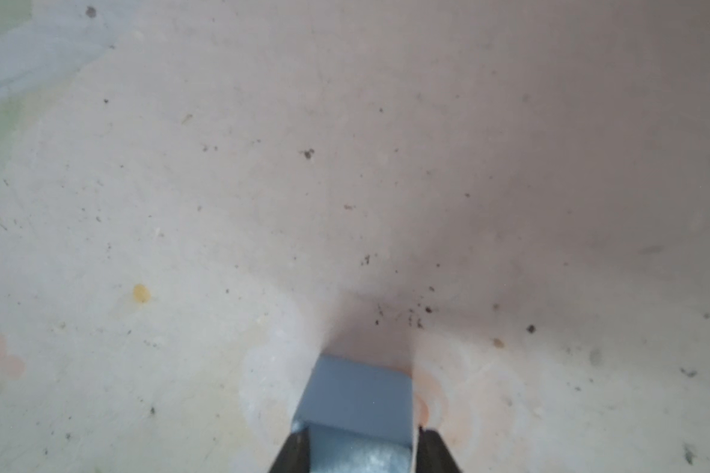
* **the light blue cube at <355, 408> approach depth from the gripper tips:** 9 mm
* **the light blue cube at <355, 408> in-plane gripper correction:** Left 1 mm, up 3 mm
